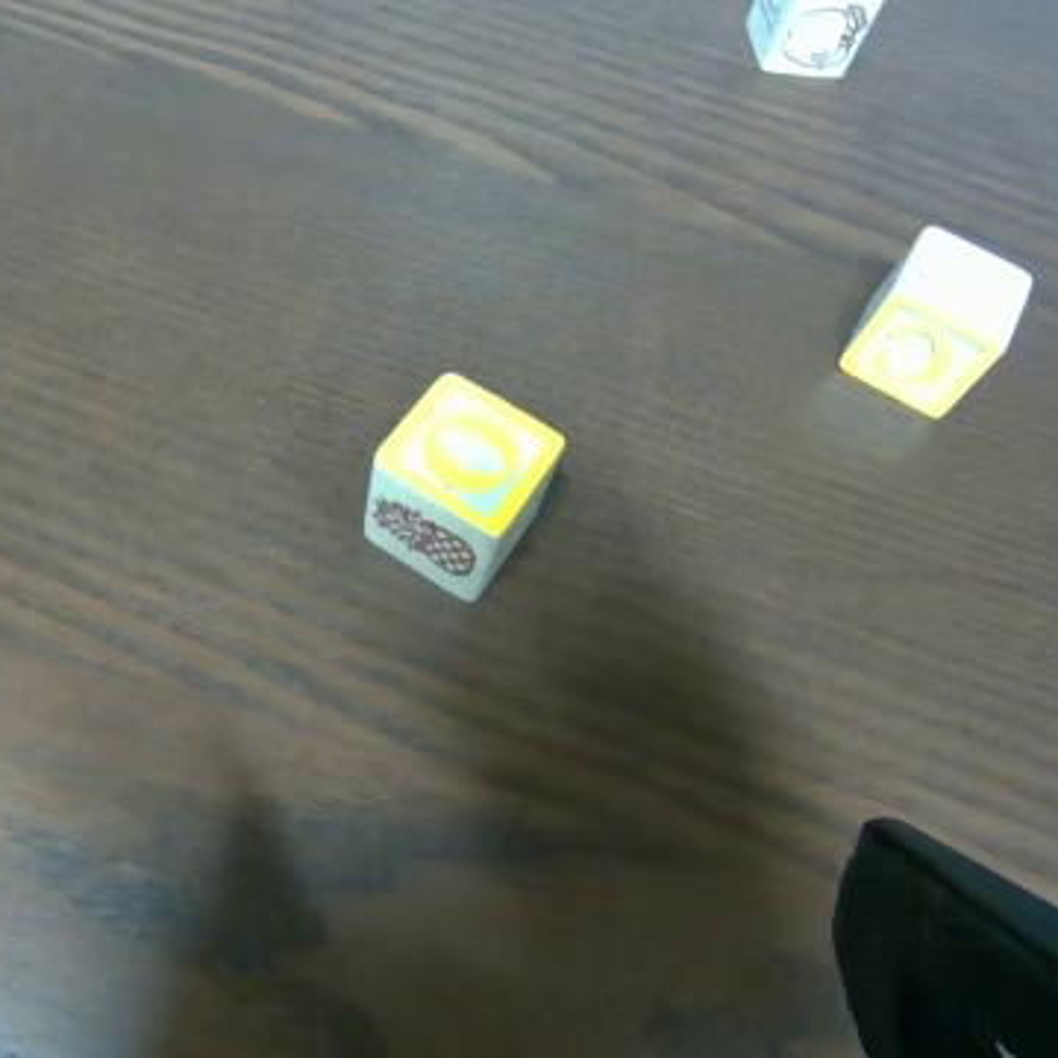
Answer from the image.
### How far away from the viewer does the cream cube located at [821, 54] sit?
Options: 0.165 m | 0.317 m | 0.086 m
0.317 m

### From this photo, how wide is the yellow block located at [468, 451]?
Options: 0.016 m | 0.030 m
0.030 m

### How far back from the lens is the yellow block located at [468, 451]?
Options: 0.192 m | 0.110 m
0.192 m

